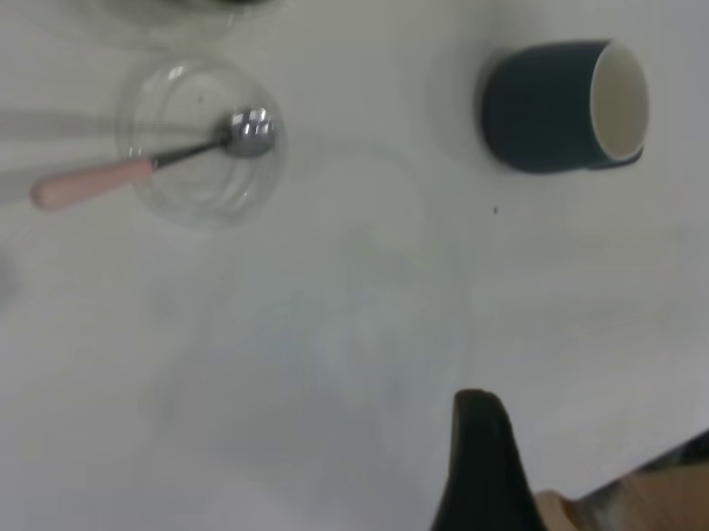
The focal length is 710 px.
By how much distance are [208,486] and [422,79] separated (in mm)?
293

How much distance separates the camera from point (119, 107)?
13.85 inches

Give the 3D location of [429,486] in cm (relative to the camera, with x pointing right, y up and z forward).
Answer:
(5.3, -15.8, 50.6)

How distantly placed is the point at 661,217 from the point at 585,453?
0.252m

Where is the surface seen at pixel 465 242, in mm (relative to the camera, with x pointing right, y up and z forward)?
(81, 17, 520)

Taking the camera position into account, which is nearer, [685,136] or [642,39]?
[642,39]

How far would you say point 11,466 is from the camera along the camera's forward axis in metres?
0.322

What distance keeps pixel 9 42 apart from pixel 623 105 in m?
0.376

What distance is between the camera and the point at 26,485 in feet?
1.072

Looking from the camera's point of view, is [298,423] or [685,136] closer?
[298,423]

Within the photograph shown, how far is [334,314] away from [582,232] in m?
0.282

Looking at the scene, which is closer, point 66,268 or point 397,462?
point 66,268

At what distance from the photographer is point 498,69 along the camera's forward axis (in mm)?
536

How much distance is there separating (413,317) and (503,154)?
137 mm

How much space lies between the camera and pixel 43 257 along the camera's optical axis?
33.0 centimetres

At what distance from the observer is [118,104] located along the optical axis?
351mm

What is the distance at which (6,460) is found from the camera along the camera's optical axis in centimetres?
32.1

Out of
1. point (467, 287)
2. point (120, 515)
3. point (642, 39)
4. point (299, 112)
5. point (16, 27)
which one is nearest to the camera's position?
point (16, 27)

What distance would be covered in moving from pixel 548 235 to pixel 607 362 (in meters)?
0.152

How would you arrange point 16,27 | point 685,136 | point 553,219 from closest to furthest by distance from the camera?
point 16,27 < point 553,219 < point 685,136

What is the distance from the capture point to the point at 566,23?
0.594 metres

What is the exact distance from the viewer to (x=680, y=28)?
0.727 metres

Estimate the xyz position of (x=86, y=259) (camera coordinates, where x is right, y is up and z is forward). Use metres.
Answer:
(-0.127, 0.003, 0.343)
